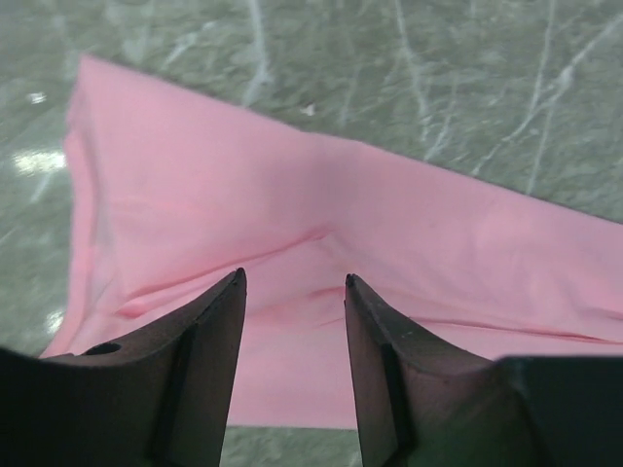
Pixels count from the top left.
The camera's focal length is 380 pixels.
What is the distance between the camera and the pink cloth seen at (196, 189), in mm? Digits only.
270
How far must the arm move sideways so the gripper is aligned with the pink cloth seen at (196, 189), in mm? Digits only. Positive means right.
-77
